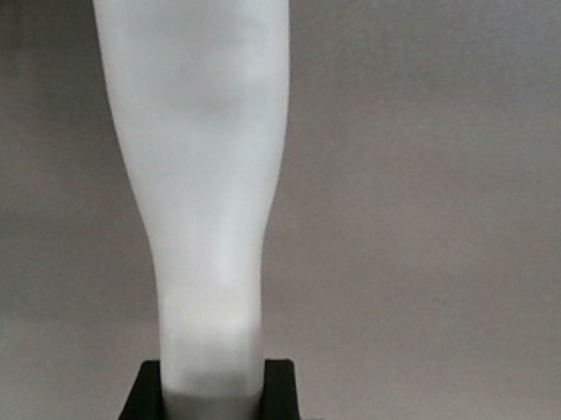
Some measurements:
**Question:** Please determine how far apart point column 340, row 197 and point column 332, row 286 are. (in cm)
**Answer:** Best guess: 3 centimeters.

**Question:** Distance from camera to point column 52, row 4: does it exceed 20 centimeters? True or false?
**Answer:** false

**Question:** How far from the camera would you say point column 332, row 286 is in cm?
**Answer:** 21 centimeters from the camera.

